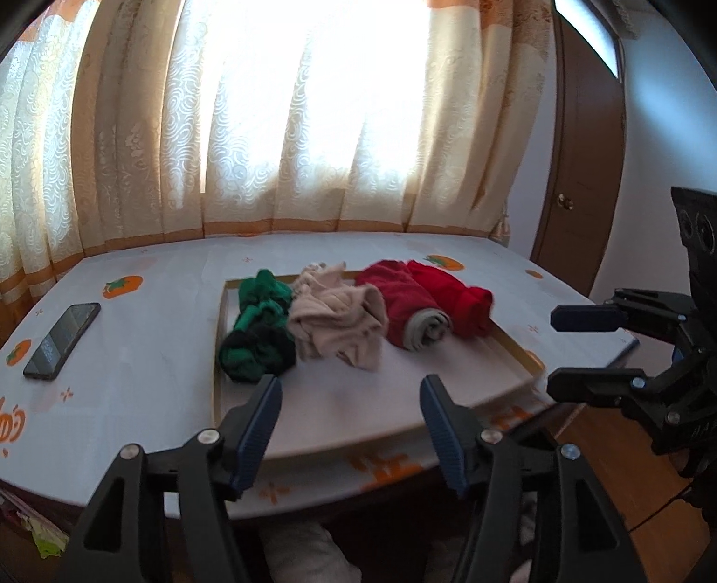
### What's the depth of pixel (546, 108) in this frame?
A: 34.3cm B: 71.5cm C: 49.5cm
B

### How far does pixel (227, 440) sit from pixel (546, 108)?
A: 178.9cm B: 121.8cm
B

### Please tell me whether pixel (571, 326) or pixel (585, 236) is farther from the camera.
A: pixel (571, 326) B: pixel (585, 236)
B

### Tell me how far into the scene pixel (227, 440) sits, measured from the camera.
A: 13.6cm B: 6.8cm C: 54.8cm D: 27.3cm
B

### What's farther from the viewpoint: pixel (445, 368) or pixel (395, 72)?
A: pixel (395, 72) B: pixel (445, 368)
A

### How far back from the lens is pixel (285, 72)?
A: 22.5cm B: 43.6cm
B

